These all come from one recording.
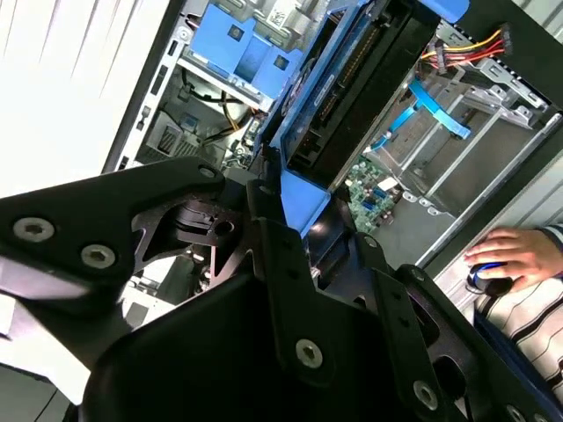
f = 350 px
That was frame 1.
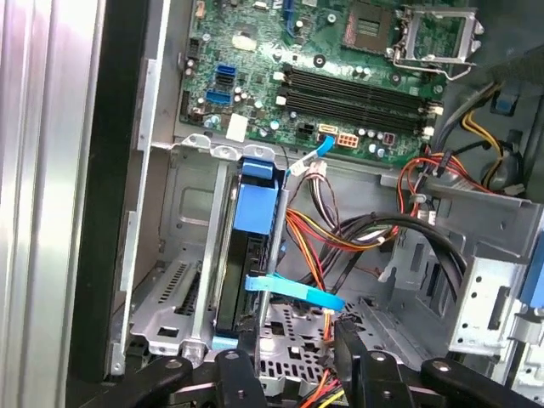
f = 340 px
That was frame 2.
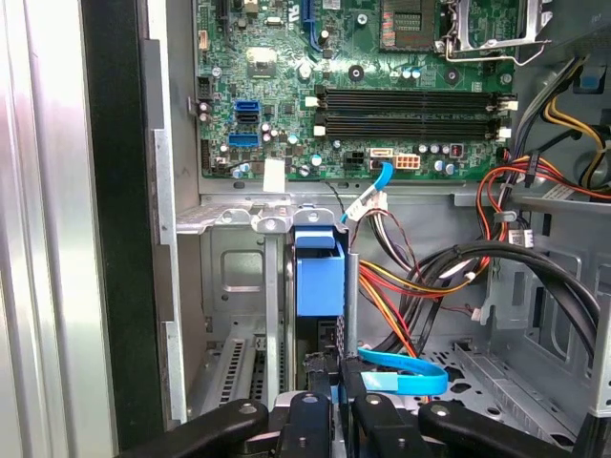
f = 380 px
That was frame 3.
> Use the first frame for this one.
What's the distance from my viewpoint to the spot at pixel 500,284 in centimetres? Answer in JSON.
{"answer_cm": 54.8}
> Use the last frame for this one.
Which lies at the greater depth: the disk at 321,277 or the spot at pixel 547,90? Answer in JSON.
{"answer": "spot at pixel 547,90"}
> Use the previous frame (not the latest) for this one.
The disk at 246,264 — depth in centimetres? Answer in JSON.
{"answer_cm": 20.0}
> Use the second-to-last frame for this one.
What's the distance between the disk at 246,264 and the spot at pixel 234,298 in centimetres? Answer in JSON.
{"answer_cm": 2.3}
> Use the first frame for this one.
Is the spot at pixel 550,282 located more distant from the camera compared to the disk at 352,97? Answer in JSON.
{"answer": true}
